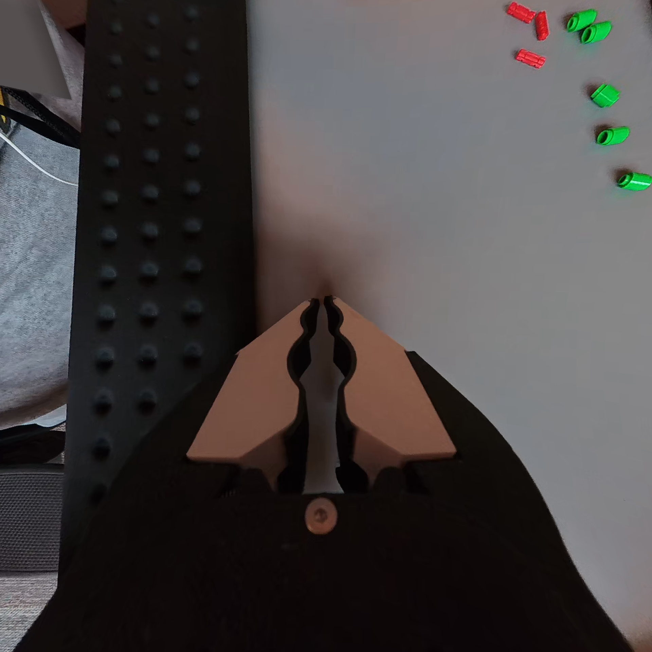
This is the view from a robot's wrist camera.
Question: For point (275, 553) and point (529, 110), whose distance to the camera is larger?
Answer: point (529, 110)

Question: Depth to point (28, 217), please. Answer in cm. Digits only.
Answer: 16.4

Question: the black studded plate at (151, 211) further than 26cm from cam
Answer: No

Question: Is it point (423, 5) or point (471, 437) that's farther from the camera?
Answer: point (423, 5)

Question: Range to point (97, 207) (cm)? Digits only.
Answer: 14.8

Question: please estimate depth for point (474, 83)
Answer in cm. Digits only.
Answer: 16.3

